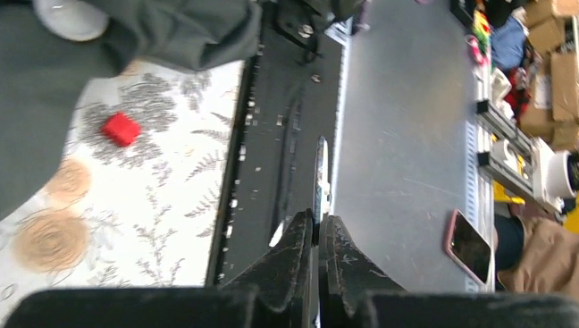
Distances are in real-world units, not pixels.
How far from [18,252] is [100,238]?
46 mm

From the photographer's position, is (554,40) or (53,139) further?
(554,40)

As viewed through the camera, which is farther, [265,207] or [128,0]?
[265,207]

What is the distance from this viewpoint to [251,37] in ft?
1.212

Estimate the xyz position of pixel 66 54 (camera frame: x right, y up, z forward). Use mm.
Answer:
(-148, 73, 273)

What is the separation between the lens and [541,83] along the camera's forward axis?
1.264 meters

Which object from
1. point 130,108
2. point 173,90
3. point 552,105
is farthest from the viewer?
point 552,105

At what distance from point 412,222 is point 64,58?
1.467 ft

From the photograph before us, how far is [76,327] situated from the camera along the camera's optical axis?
3.3 cm

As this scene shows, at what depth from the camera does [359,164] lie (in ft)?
1.567

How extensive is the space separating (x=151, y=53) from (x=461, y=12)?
64.9 cm

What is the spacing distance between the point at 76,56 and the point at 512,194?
846 millimetres

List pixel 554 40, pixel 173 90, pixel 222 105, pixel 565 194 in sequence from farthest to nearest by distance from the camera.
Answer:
pixel 554 40 → pixel 565 194 → pixel 222 105 → pixel 173 90

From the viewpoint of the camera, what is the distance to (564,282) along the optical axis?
828mm

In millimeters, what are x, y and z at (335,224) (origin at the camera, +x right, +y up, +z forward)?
(15, -20, 124)

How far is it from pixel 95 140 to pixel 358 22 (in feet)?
1.200

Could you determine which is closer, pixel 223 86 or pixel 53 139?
pixel 53 139

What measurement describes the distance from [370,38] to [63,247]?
1.439 ft

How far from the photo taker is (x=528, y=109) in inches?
49.13

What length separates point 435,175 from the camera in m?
0.597

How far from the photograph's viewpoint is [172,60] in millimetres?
325

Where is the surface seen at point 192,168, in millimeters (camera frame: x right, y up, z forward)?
(-81, -4, 335)

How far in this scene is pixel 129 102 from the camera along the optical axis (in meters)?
0.310
